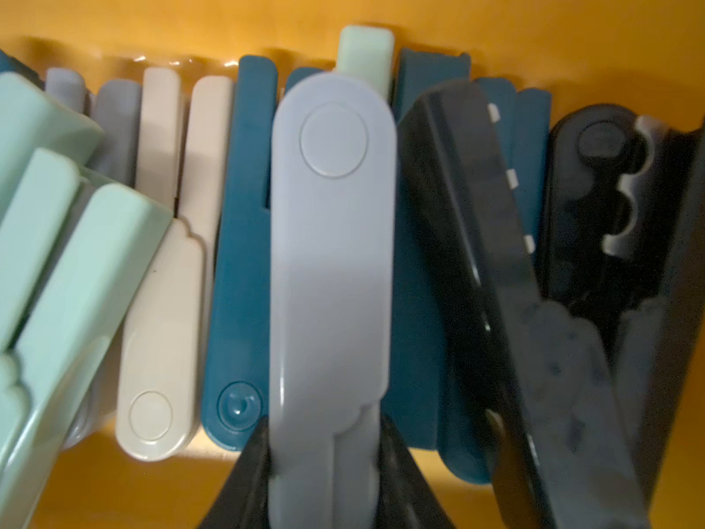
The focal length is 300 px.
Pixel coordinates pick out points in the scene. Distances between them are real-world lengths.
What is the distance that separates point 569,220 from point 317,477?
116mm

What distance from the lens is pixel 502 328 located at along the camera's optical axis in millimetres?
80

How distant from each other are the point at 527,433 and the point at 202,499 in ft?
0.448

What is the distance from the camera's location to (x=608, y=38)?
0.377 feet

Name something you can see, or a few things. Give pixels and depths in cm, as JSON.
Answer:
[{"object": "grey pruning pliers", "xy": [332, 274], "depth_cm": 7.2}]

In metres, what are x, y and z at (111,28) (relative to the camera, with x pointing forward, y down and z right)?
(0.122, -0.099, -0.108)

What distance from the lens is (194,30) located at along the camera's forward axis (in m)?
0.123

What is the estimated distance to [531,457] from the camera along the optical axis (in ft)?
0.264

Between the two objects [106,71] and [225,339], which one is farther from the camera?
[106,71]

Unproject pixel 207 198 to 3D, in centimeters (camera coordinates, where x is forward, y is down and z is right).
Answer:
(10.9, -2.4, -5.6)

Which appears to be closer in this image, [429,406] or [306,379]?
[306,379]

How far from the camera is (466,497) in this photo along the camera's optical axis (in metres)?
0.139

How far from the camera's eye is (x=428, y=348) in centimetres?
10.5

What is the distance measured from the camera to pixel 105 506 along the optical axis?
0.125 m

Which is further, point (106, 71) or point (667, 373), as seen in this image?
point (106, 71)

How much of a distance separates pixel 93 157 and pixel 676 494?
0.780 feet

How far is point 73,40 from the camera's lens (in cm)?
12.4

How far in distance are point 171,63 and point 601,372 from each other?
0.197 metres
